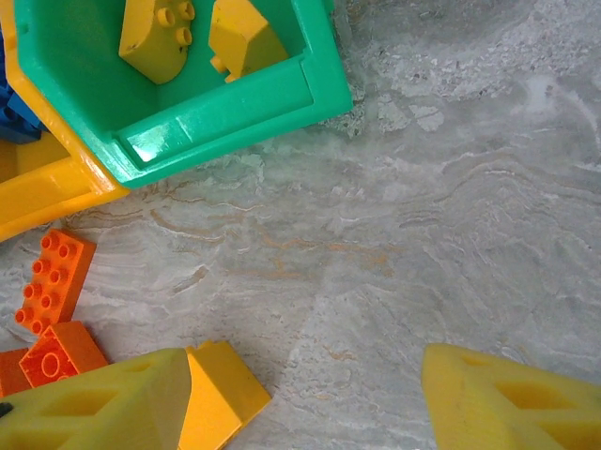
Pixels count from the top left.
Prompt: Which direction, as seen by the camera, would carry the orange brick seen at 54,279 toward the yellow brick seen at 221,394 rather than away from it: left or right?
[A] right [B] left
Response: [A]

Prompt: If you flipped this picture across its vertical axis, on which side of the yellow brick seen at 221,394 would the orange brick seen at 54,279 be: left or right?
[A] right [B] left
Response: [A]

